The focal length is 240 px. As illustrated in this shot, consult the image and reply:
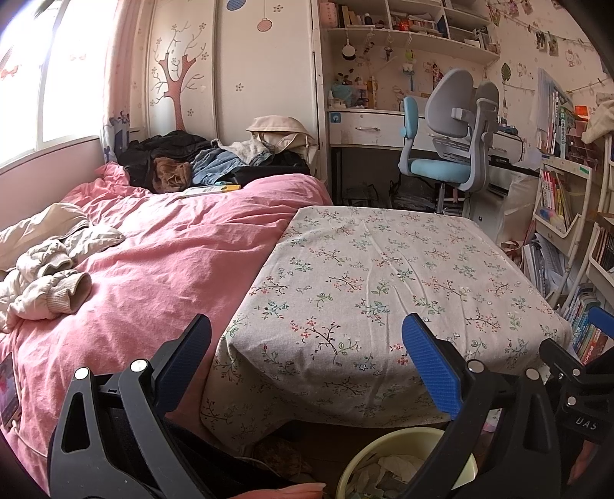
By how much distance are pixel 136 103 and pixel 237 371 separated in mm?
1905

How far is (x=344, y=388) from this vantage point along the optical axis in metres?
0.257

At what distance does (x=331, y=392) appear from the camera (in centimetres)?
26.4

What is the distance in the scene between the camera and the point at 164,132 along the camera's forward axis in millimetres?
1317

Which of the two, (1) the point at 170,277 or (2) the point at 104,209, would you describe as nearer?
(1) the point at 170,277

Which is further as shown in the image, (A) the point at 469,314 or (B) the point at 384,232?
(B) the point at 384,232

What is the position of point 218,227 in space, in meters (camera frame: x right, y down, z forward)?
(-0.171, -0.045, 0.444)

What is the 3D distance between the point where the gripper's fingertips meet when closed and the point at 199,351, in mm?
62

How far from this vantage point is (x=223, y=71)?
109.3cm

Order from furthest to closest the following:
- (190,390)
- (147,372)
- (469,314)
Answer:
(469,314), (190,390), (147,372)

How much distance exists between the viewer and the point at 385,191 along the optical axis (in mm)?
1722

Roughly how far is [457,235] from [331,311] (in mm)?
414

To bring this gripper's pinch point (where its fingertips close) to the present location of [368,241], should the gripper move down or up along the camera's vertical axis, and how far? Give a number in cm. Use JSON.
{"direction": "up", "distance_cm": 5.2}

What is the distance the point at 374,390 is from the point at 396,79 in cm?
190.4

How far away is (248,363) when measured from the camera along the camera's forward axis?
0.871ft

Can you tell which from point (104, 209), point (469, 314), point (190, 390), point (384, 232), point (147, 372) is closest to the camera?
point (147, 372)

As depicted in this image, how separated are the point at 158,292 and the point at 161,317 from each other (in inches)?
1.98

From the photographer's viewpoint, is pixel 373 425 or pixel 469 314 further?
pixel 373 425

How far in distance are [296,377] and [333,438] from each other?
352 millimetres

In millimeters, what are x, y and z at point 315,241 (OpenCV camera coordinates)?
(20, -17, 488)

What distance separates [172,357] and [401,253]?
0.431 meters

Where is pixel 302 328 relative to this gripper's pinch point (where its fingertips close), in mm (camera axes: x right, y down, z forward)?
(-4, 57, 137)

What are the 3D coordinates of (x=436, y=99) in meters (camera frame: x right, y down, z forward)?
(0.516, -0.596, 0.689)

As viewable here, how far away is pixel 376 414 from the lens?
0.914 ft

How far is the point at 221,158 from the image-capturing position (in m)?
1.022

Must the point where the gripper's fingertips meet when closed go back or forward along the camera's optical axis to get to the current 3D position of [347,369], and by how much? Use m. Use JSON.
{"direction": "forward", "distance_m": 0.105}

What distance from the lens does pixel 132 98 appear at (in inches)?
42.89
